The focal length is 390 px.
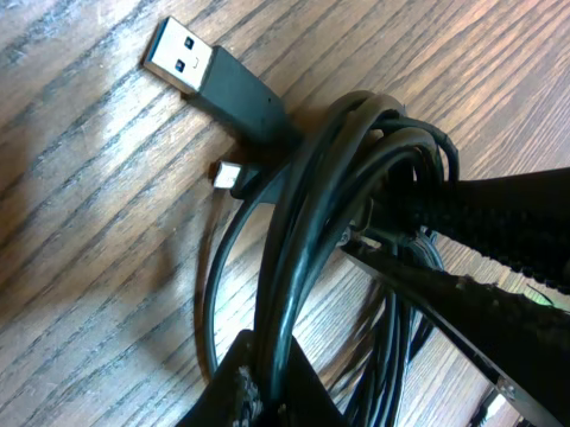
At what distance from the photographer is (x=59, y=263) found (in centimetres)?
8.8

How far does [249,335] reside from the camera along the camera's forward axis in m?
0.087

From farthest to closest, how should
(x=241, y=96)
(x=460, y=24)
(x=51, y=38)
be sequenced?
(x=460, y=24) → (x=241, y=96) → (x=51, y=38)

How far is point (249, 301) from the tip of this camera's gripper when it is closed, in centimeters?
3.2

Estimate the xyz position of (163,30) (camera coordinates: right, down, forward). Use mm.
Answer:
(-28, -42, 87)

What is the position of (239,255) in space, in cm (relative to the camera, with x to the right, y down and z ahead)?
(-1.4, 1.3, 11.8)

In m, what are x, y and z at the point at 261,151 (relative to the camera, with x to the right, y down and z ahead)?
(-0.007, -0.018, 0.113)

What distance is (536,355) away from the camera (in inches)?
3.35

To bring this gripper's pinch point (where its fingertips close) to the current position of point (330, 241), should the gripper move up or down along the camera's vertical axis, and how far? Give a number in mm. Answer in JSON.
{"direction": "up", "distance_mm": 28}

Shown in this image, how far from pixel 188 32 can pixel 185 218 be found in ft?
0.153

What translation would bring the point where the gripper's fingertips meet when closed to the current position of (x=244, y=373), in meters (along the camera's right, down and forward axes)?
(-0.003, -0.005, -0.025)

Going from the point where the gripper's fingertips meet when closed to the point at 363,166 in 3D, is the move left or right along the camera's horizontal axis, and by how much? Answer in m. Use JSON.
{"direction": "right", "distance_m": 0.023}

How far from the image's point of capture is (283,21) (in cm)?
10.6

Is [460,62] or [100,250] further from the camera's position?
[460,62]

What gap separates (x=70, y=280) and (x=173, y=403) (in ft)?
0.178

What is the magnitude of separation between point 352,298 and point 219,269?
0.069m

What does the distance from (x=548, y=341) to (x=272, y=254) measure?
6.3cm

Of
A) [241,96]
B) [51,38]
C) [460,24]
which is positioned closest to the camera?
[51,38]

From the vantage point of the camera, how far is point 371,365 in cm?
16.5

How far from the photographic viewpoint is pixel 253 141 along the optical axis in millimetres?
110

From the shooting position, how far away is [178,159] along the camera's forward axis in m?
0.098

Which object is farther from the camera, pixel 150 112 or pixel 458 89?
pixel 458 89

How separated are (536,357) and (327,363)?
0.294 feet

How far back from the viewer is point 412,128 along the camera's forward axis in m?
0.108

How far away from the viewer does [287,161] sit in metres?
0.114

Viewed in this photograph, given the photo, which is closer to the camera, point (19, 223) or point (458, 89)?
point (19, 223)

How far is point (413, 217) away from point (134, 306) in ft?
0.278
